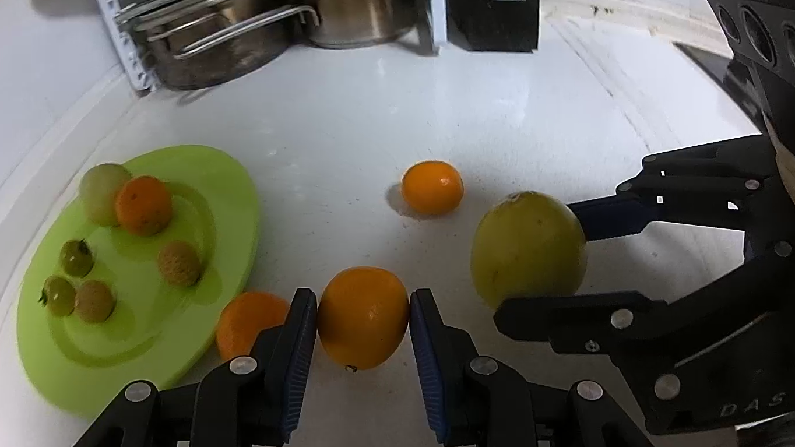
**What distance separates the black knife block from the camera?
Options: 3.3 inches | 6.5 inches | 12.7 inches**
12.7 inches

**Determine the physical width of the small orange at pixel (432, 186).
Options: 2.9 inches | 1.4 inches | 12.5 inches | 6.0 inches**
1.4 inches

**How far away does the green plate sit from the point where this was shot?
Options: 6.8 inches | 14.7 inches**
6.8 inches

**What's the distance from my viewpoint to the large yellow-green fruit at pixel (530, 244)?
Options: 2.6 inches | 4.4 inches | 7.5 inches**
4.4 inches

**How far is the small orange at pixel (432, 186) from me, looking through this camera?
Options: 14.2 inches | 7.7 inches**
7.7 inches

